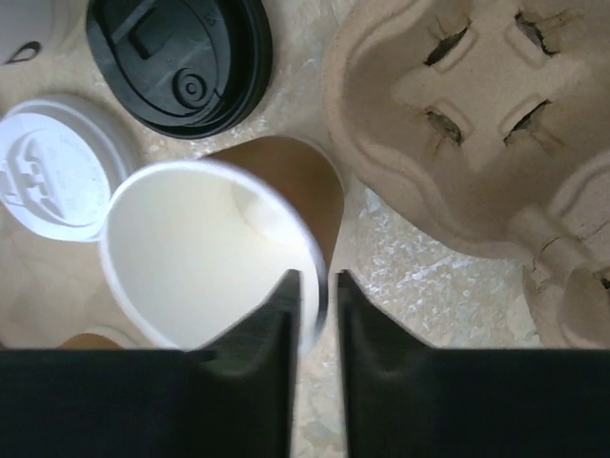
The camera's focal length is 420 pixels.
**Looking at this photo, what's the depth of the lidless brown paper cup seen at (197, 248)?**
About 0.194 metres

**Looking at this photo, what's the depth of the point at (520, 85)?**
About 0.161 metres

**Looking at this photo, what's the depth of the loose black lid seen at (180, 59)?**
About 0.192 metres

**Looking at this photo, what's the depth of the point at (20, 257)?**
About 0.312 metres

**Looking at this photo, what's the depth of the point at (50, 242)?**
About 0.298 metres

**Looking at this photo, what's the depth of the point at (605, 306)?**
About 0.171 metres

**I want to know how far the point at (281, 132) is from the camera.**
About 0.221 metres

**If I'm looking through this camera, how far away is the point at (101, 109)?**
About 0.242 metres

